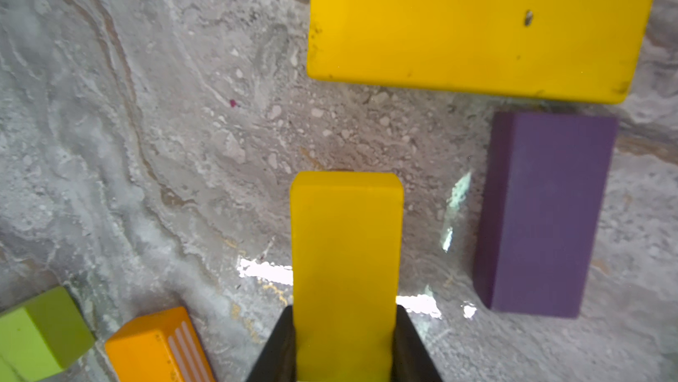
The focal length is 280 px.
[request] What's the length of the vector from the short yellow block seen at (x=345, y=247) to the long yellow block seen at (x=476, y=33)?
[reply] 6.6 cm
[request] Camera distance of the long yellow block seen at (x=476, y=33)?
[reply] 7.8 cm
[request] What's the physical length of the purple block seen at (x=546, y=212)?
[reply] 5.9 cm
[request] distance from camera to the purple block seen at (x=546, y=212)?
[reply] 8.4 cm
